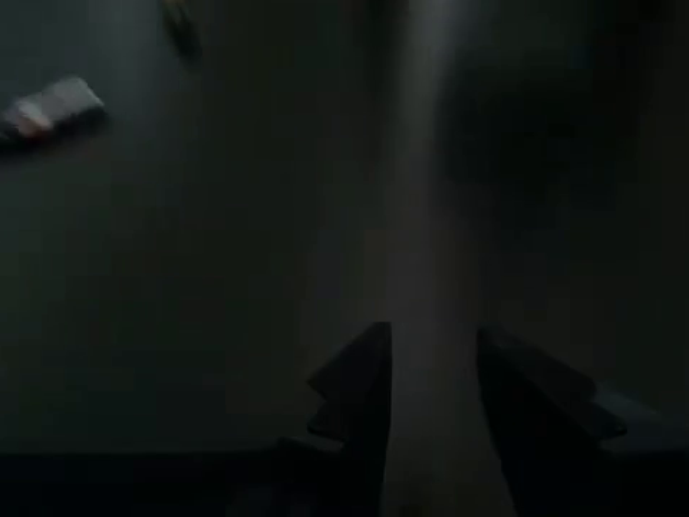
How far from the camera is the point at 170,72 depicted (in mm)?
268

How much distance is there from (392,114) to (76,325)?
179 millimetres

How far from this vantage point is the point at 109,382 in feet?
0.558

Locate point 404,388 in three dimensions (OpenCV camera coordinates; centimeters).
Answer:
(2.2, 4.8, 17.0)

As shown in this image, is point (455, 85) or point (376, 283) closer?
point (376, 283)

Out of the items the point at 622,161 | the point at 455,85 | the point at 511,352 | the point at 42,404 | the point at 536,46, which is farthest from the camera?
the point at 536,46

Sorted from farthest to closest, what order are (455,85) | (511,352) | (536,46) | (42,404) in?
(536,46)
(455,85)
(42,404)
(511,352)

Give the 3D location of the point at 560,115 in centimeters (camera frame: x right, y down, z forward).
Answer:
(12.7, -8.4, 26.1)

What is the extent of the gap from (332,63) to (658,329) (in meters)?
0.223

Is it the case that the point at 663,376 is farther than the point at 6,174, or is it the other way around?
the point at 6,174

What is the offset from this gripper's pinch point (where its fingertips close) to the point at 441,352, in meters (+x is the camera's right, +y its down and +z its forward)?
(0.017, 0.016, 0.070)

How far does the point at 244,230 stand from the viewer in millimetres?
209

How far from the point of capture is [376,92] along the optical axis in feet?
0.871

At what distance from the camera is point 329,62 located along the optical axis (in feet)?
0.916

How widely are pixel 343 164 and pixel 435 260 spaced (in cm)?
6.9

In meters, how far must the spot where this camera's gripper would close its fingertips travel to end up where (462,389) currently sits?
0.072

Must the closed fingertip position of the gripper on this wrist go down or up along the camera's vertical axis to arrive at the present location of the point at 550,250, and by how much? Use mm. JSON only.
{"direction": "up", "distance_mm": 24}

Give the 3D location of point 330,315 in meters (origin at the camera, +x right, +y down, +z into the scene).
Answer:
(-0.005, 0.022, 0.186)

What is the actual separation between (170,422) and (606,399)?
142mm

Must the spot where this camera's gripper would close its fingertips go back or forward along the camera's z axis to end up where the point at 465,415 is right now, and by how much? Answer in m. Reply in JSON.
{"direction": "forward", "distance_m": 0.056}

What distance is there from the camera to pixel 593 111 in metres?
0.265

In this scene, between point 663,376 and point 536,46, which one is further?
point 536,46

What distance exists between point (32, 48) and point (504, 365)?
310mm

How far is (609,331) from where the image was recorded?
0.184 meters

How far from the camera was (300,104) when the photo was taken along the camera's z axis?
0.844 ft

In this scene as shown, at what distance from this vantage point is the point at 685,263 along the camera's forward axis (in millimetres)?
204

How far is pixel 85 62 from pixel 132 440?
214mm
